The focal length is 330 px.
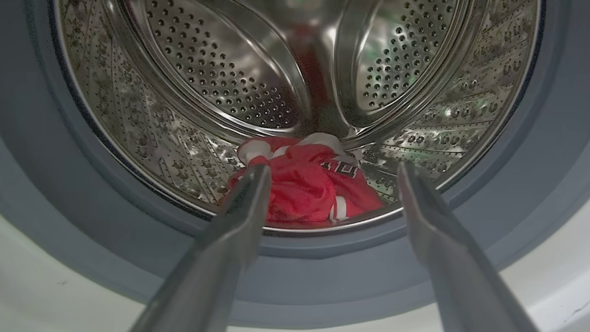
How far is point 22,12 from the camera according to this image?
6.90 inches

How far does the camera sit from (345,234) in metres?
0.307

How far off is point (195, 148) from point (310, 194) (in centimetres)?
25.9

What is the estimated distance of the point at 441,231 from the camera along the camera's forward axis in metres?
0.073

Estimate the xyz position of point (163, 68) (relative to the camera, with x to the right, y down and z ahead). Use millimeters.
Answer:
(-209, -158, 549)

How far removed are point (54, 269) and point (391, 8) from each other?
493 millimetres

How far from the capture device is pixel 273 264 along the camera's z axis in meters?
0.278

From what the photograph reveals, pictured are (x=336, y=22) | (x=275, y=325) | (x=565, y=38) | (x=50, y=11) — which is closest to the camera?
(x=565, y=38)

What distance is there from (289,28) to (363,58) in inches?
5.01

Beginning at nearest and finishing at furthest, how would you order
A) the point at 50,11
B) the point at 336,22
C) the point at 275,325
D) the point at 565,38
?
the point at 565,38 < the point at 50,11 < the point at 275,325 < the point at 336,22

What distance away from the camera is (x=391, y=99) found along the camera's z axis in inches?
22.12

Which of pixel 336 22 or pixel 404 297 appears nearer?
pixel 404 297

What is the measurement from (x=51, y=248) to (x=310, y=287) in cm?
16.5

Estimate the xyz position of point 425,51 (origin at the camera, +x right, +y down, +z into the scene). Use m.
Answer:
(0.214, -0.190, 0.512)

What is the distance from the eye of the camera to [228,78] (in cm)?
56.3

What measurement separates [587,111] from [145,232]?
0.937 feet

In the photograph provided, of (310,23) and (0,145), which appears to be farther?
(310,23)

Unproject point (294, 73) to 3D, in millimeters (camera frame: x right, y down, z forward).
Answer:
(-1, -152, 536)

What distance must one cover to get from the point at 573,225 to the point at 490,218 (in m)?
0.051

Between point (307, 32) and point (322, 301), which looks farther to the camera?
point (307, 32)

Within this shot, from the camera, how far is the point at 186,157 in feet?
1.652

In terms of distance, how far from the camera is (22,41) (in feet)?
0.581

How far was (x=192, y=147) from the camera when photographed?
526mm
